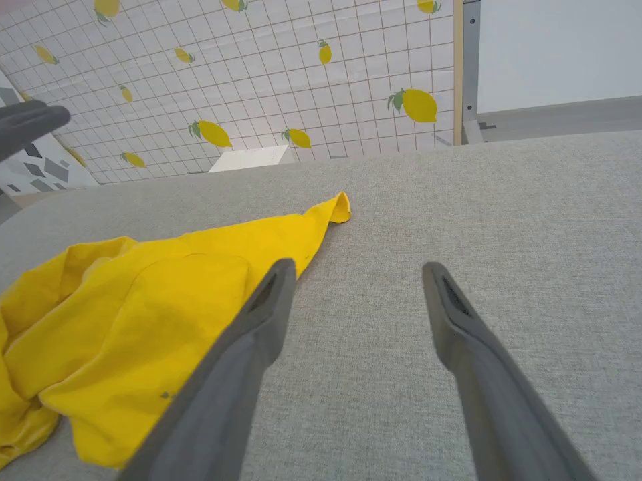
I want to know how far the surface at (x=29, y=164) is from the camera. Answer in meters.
1.268 m
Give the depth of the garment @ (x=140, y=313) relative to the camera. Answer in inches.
7.5 in
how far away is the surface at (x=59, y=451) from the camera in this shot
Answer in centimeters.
21.5 cm
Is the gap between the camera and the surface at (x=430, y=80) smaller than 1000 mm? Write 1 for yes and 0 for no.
1
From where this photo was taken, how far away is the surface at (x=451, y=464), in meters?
0.150 m
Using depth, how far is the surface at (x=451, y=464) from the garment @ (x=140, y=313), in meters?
0.180 m
